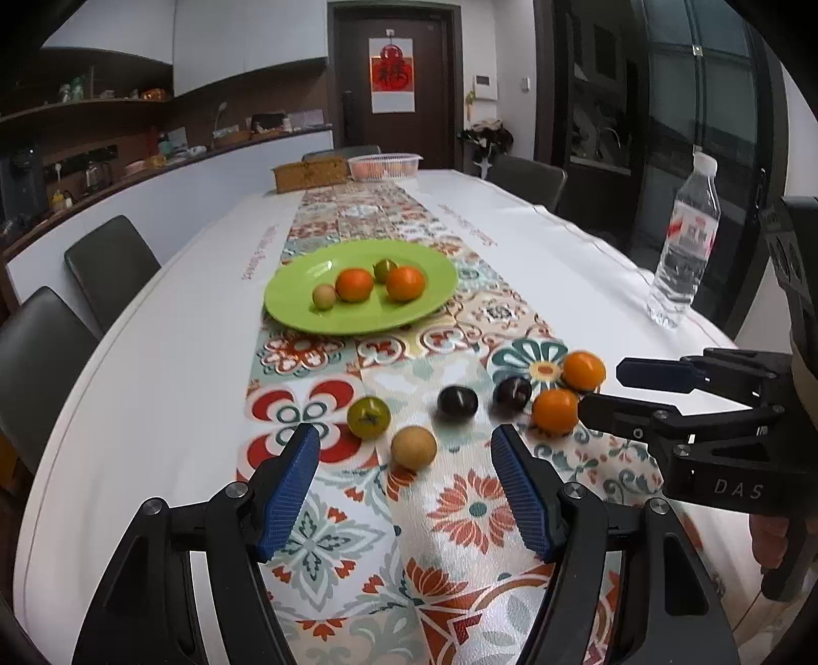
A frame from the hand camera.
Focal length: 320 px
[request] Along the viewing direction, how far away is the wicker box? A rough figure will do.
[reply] About 917 millimeters.
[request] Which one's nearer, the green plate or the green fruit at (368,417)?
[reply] The green fruit.
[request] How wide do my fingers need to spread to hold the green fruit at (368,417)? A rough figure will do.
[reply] About 29 millimeters.
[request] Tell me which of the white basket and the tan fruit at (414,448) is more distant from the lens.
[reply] The white basket.
